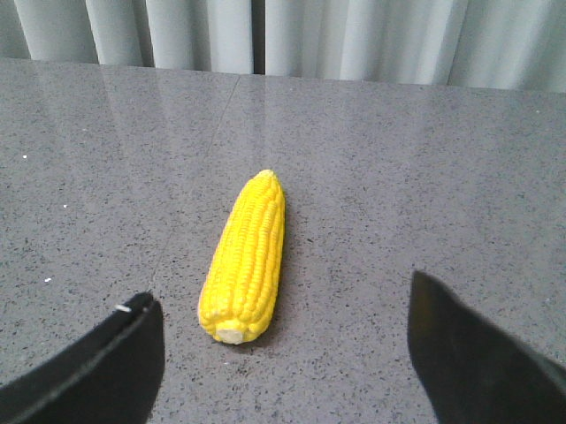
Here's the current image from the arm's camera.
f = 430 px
I need to move sideways to line up with the corn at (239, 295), and the move is 1.2 inches left.
The approach depth from the fingertips to the corn is about 5.6 inches.
